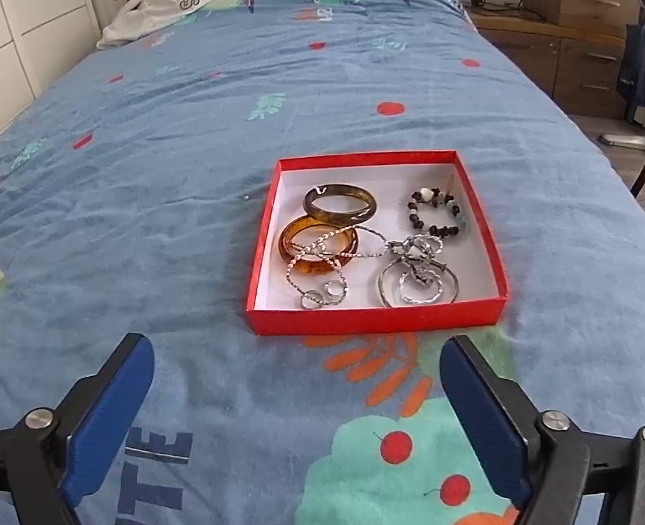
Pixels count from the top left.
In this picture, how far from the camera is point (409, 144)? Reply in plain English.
It's about 0.486 metres away.
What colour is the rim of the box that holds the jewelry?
The rim is red.
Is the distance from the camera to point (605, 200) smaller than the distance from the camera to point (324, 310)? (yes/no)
no
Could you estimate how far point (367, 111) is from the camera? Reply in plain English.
0.564 metres, roughly.
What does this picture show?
It shows an open box of jewelry on a bed, with a gripper's two fingers in front of it.
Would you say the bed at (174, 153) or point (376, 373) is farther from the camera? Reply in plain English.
The bed at (174, 153) is further.
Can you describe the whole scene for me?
A shallow open box holding bracelets, bangles and other jewelry sits on a bed with a patterned blue cover. Two gripper fingers with blue pads reach in from the bottom corners. Wooden drawers stand in the background on the right, and part of a pale headboard or panel shows on the left.
